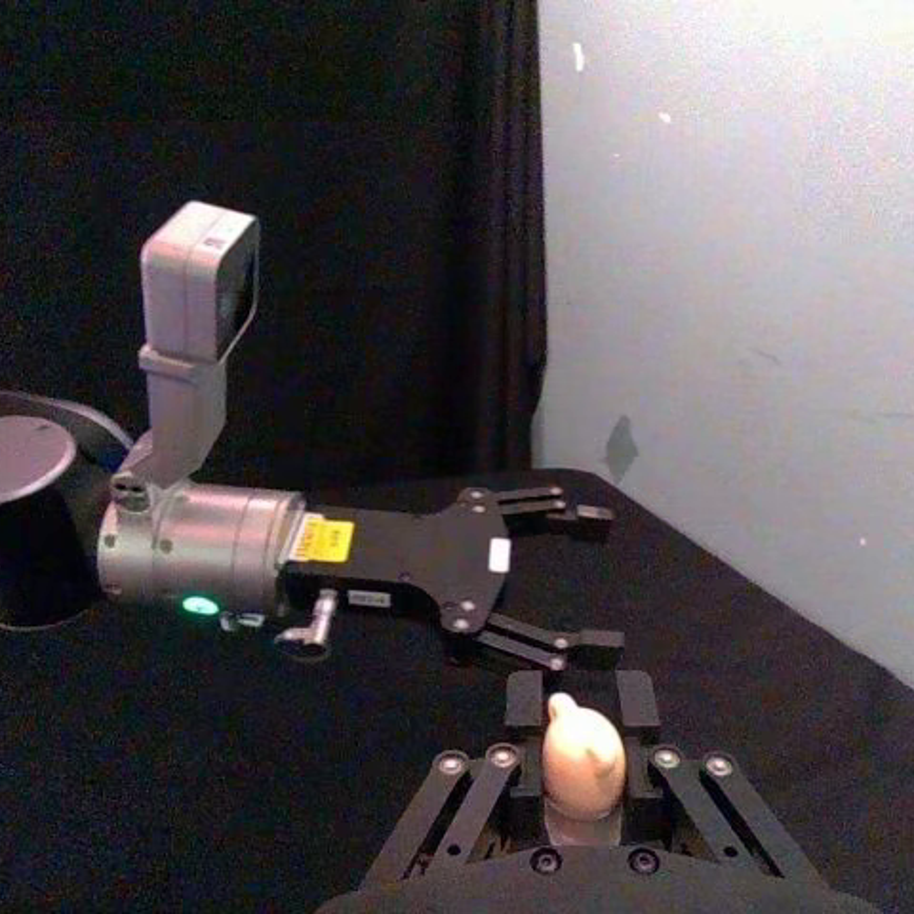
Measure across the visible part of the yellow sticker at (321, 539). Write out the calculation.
True size ≈ 2.4 cm
Edge pixels: (300, 535), (352, 547)
Size in the image = √((352 − 300)² + (547 − 535)²) = 53 px
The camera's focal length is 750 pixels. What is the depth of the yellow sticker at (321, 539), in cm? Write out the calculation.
Depth = focal length × true size ÷ size in the image = 750 × 2.4 ÷ 53 = 34.0 cm
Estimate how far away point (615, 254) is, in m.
0.778
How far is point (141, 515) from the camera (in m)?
0.309
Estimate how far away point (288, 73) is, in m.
0.814
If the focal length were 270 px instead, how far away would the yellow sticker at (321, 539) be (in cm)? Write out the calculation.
Depth = focal length × true size ÷ size in the image = 270 × 2.4 ÷ 53 = 12.2 cm
